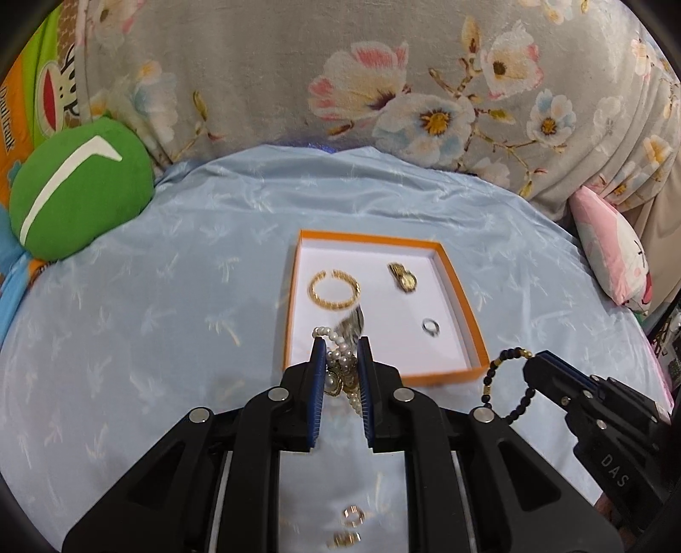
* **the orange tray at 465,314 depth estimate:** 11.4in
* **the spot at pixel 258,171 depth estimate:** 17.8in
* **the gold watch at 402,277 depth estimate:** 13.0in
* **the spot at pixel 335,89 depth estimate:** 15.5in
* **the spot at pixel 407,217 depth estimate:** 17.9in
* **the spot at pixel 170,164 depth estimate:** 18.3in
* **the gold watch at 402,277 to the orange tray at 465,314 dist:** 3.7in
